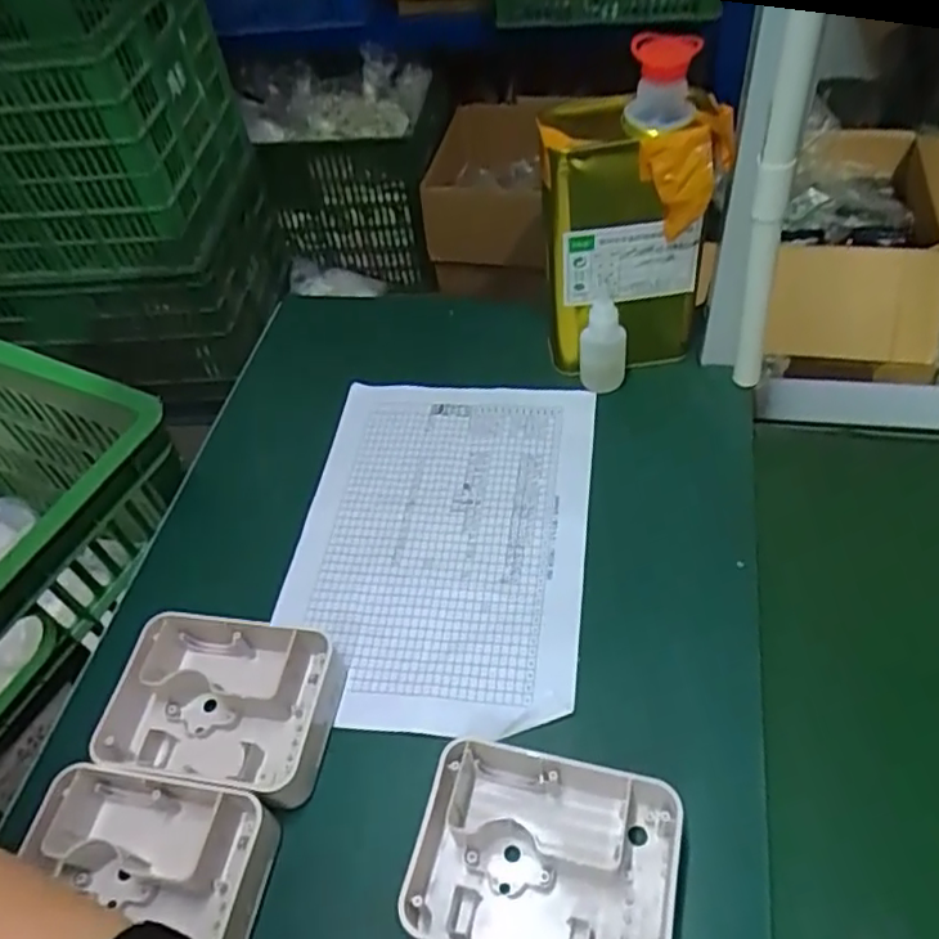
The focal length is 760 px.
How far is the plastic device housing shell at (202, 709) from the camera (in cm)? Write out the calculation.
Opposite edges: (121, 674), (333, 724)
True span ≈ 13.5 cm
Apparent span = √((333 − 121)² + (724 − 674)²) = 218 px
Depth = focal length × true span ÷ apparent span = 760 × 13.5 ÷ 218 = 47.1 cm
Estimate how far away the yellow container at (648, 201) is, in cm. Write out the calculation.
Opposite edges: (639, 32), (658, 362)
True span ≈ 24.8 cm
Apparent span = √((658 − 639)² + (362 − 32)²) = 331 px
Depth = focal length × true span ÷ apparent span = 760 × 24.8 ÷ 331 = 56.9 cm
